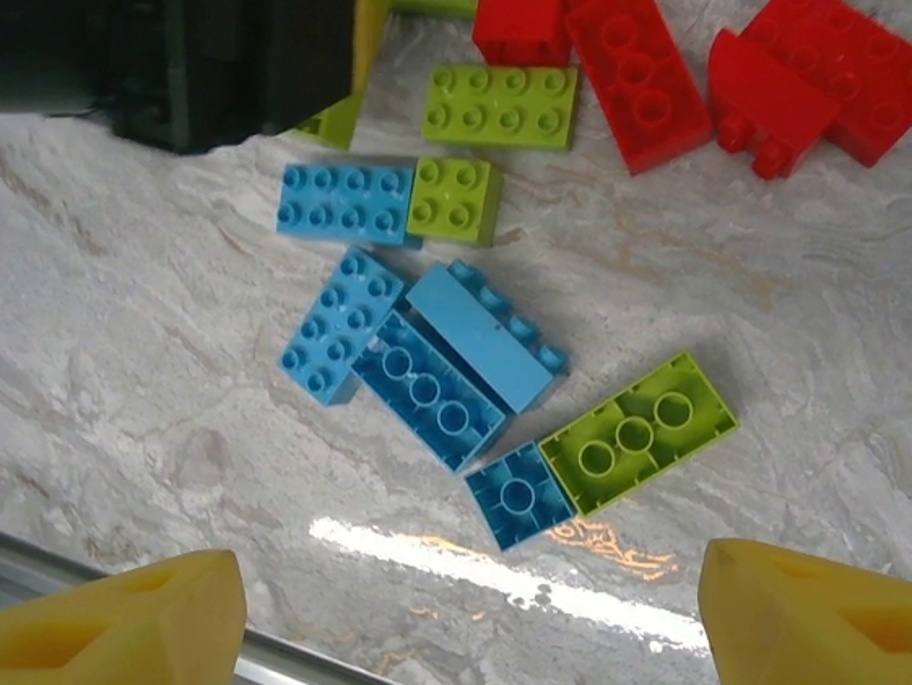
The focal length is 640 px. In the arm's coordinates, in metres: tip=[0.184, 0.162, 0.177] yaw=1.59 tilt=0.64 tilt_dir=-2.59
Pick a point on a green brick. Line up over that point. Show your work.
Green brick: pixel (673, 414)
Spot straight below the gripper: (614, 465)
Error right in the image ≈ 0.021 m
Error up in the image ≈ 0.019 m
Image right, in the arm's axes = (cos(yaw), sin(yaw)) = (cos(1.59), sin(1.59)) = (-0.019, 1.000)
Image up, in the arm's axes = (-sin(yaw), cos(yaw)) = (-1.000, -0.019)
Move = error right × image right + error up × image up = 0.021 × (-0.019, 1.000) + 0.019 × (-1.000, -0.019) = (-0.019, 0.021) m
New position = tip + move = (0.184, 0.162) + (-0.019, 0.021) = (0.165, 0.183) m
Distance to move = √((-0.019)² + 0.021²) = 0.028 m
Lined up before the move (within 0.02 m)? 0.028 ≥ 0.02, so no
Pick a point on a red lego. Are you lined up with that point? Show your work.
Red lego: pixel (659, 117)
Spot straight below the gripper: (614, 465)
Error right in the image ≈ 0.022 m
Error up in the image ≈ 0.127 m
Image right, in the arm's axes = (cos(yaw), sin(yaw)) = (cos(1.59), sin(1.59)) = (-0.019, 1.000)
Image up, in the arm's axes = (-sin(yaw), cos(yaw)) = (-1.000, -0.019)
Move = error right × image right + error up × image up = 0.022 × (-0.019, 1.000) + 0.127 × (-1.000, -0.019) = (-0.127, 0.020) m
New position = tip + move = (0.184, 0.162) + (-0.127, 0.020) = (0.057, 0.182) m
Distance to move = √((-0.127)² + 0.020²) = 0.129 m
Lined up (within 0.02 m)? 0.129 ≥ 0.02, so no
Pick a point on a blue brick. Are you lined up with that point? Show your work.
Blue brick: pixel (473, 318)
Spot straight below the gripper: (614, 465)
Error right in the image ≈ -0.047 m
Error up in the image ≈ 0.056 m
Image right, in the arm's axes = (cos(yaw), sin(yaw)) = (cos(1.59), sin(1.59)) = (-0.019, 1.000)
Image up, in the arm's axes = (-sin(yaw), cos(yaw)) = (-1.000, -0.019)
Move = error right × image right + error up × image up = -0.047 × (-0.019, 1.000) + 0.056 × (-1.000, -0.019) = (-0.055, -0.048) m
New position = tip + move = (0.184, 0.162) + (-0.055, -0.048) = (0.129, 0.114) m
Distance to move = √((-0.055)² + (-0.048)²) = 0.073 m
Lined up (within 0.02 m)? 0.073 ≥ 0.02, so no
